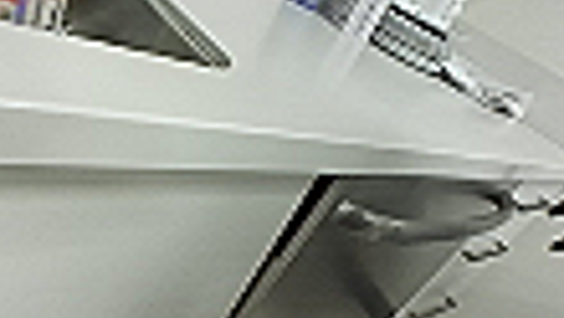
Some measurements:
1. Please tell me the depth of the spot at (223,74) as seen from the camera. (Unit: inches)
Roughly 17.6 in from the viewpoint.
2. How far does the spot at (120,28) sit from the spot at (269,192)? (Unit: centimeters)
33.9 cm or so.
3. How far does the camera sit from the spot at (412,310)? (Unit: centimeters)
The camera is 124.4 cm from the spot at (412,310).
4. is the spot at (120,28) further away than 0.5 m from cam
Yes.
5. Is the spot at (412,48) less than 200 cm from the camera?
Yes.
